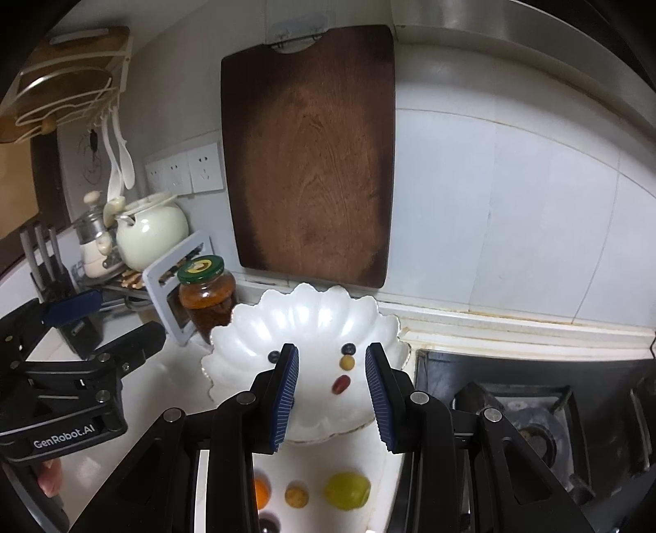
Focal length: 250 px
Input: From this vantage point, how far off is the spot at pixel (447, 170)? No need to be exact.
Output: 30 centimetres.
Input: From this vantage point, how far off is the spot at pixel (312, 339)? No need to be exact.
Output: 42 centimetres.
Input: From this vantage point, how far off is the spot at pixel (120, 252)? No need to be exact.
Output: 36 centimetres.
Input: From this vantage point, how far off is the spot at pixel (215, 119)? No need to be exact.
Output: 34 centimetres.
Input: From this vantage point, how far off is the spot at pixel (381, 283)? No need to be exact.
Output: 38 centimetres.
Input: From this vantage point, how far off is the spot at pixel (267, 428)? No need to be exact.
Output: 7 centimetres.
